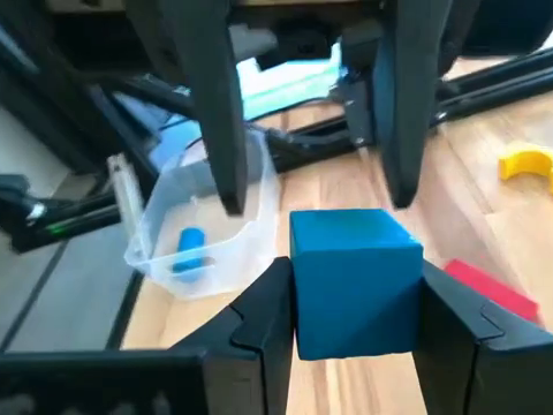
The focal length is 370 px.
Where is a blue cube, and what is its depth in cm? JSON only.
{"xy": [354, 280], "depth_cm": 8.7}
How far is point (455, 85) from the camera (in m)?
0.517
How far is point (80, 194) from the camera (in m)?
2.806
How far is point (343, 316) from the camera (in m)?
0.089
